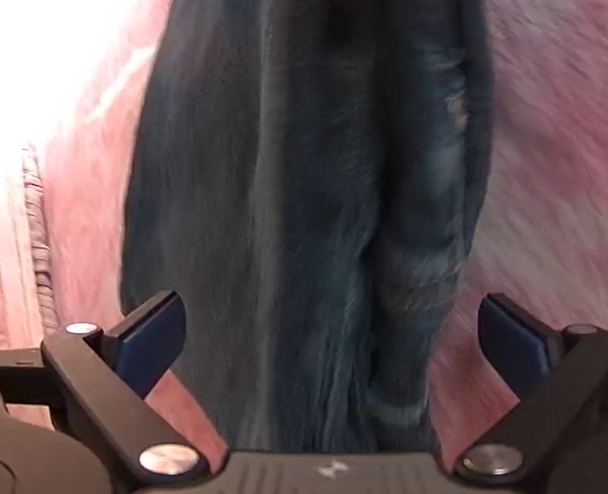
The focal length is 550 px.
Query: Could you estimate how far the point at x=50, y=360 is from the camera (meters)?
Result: About 0.090 m
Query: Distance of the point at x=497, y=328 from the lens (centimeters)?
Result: About 12.7 cm
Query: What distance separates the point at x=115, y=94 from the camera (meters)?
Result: About 0.461 m
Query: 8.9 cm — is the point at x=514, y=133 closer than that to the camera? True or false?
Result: False
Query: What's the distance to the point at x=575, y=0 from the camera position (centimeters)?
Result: About 17.0 cm
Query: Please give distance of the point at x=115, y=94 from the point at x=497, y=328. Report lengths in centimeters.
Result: About 42.5 cm
